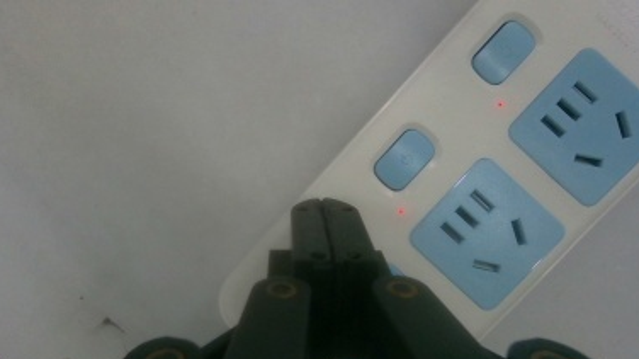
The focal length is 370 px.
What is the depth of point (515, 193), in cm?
10.8
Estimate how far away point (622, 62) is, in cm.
10.5
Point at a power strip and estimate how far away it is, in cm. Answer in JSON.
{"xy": [473, 170], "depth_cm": 10.8}
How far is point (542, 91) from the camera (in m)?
0.106
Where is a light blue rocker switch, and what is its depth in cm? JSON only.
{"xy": [403, 159], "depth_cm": 10.9}
